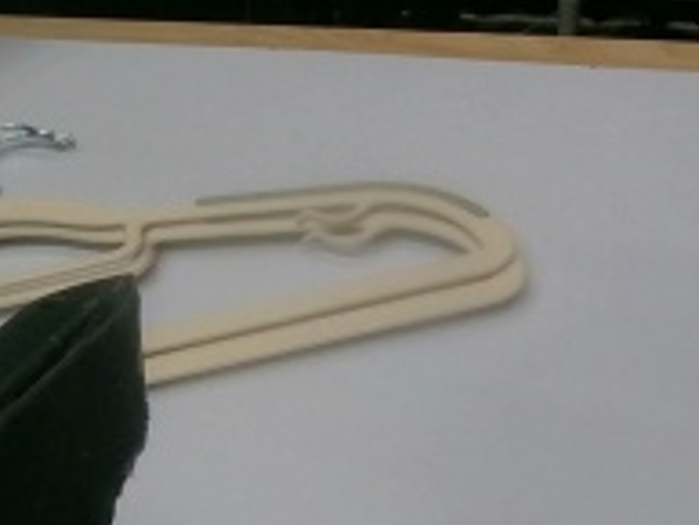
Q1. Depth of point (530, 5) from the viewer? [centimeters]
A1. 194.8 cm

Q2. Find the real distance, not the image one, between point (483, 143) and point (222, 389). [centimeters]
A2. 18.4 cm

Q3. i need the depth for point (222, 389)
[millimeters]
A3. 257 mm

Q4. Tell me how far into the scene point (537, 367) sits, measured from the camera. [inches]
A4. 9.8 in

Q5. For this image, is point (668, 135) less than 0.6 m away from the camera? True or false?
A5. True

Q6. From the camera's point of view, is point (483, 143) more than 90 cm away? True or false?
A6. False

